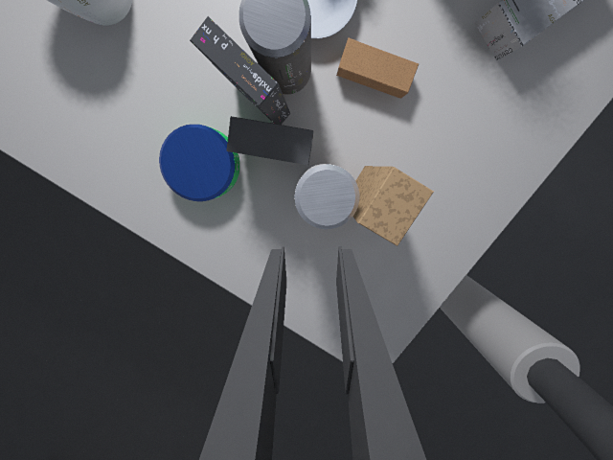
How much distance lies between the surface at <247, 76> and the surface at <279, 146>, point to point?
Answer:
0.077 m
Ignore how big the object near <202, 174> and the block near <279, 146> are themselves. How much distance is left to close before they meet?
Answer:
0.006 m
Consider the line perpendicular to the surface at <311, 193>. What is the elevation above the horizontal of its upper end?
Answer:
90 deg
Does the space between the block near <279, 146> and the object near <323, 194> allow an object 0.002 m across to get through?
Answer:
yes
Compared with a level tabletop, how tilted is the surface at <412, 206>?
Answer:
0 deg
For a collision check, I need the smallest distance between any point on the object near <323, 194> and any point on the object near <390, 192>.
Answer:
0.005 m
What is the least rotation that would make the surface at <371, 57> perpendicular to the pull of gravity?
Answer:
0 deg
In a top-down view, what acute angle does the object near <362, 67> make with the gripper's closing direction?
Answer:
19 deg
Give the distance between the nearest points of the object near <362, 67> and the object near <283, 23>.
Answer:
0.029 m
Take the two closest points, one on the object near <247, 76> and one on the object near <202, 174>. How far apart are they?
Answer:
0.048 m
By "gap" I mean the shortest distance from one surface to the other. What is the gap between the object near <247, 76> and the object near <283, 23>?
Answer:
0.006 m
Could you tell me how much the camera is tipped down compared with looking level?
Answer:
78 deg
